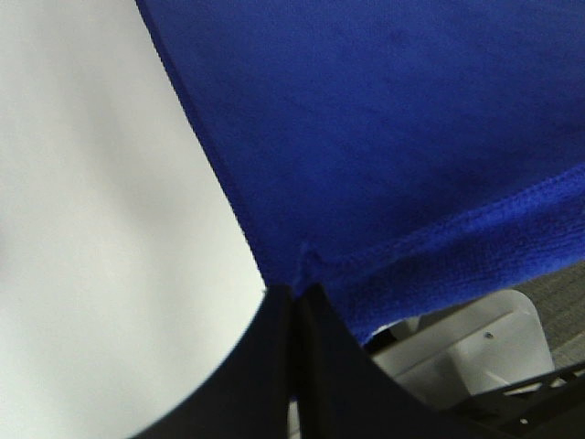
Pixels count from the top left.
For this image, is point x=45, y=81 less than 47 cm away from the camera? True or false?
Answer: true
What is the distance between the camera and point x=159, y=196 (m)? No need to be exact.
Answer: roughly 0.34 m
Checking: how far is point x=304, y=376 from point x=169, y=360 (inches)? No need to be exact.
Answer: roughly 12 in
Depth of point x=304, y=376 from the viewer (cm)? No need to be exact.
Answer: roughly 9 cm
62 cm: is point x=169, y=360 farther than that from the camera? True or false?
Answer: false
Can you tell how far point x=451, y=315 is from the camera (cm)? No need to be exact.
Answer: roughly 66 cm
